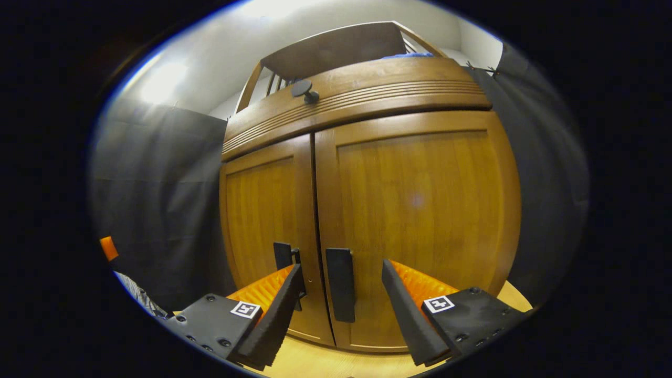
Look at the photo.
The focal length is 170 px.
What's the distance to the double-door shoe cabinet at 367,157 from the camera position (cm)? Just the number.
=> 22.3
distance from the dark vertical handle at 341,283 to the double-door shoe cabinet at 367,157 (cm)? Just the number.
=> 20.0
Please report the distance between the lens and the dark vertical handle at 341,283. (in cm) Just the number.
=> 20.1
Say whether the spot at pixel 447,162 sits closer to the lens than the spot at pixel 222,185 does.
=> yep
Find out if the spot at pixel 312,291 is farther than 18 cm from the camera
=> yep
quick q: the spot at pixel 378,194 under 10 cm from the cam?
=> nope
How far away from the viewer does the spot at pixel 288,75 sit (cm)? Just the number.
=> 62.7
